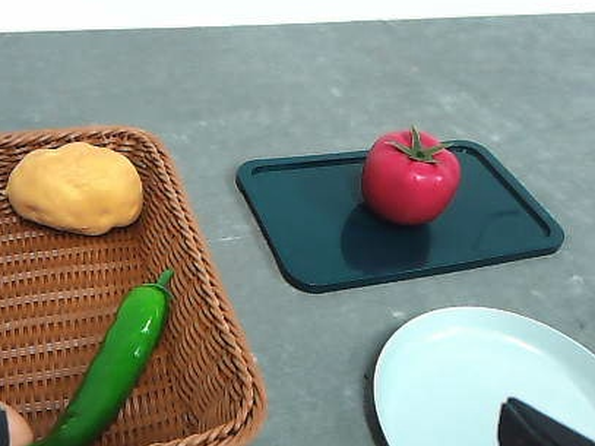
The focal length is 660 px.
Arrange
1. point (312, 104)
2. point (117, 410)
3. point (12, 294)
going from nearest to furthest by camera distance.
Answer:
point (117, 410) < point (12, 294) < point (312, 104)

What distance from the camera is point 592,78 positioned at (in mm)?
893

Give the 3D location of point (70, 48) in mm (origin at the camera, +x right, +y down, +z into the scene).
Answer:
(-248, -191, 728)

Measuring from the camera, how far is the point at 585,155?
738 mm

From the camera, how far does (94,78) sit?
0.691 metres

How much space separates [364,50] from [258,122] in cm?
23.3

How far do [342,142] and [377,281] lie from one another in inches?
7.78

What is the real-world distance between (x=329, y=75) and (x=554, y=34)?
391mm

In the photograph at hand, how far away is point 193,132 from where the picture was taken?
2.125 feet

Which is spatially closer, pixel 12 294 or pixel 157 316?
pixel 157 316

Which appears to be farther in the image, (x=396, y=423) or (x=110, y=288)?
(x=110, y=288)

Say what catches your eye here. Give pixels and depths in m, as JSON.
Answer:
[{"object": "green pepper", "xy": [108, 373], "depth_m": 0.375}]

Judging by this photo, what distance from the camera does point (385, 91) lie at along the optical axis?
775 millimetres

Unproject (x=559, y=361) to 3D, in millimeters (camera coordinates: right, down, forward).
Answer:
(189, 101, 490)

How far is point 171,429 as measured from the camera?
0.388m

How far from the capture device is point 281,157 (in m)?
0.642

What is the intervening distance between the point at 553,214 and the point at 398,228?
165 millimetres

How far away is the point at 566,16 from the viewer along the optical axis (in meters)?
1.039
